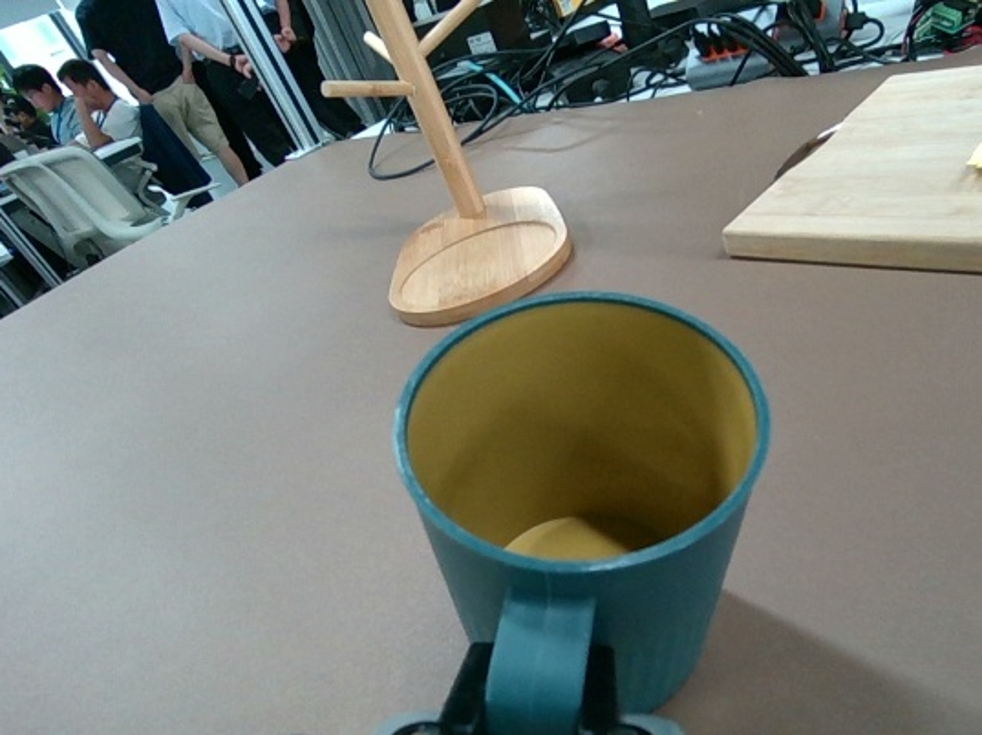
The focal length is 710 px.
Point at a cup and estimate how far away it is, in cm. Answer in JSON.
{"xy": [584, 430], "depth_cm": 20.6}
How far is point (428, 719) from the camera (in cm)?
12.7
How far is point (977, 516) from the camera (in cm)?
22.4
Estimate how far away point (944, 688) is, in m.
0.186
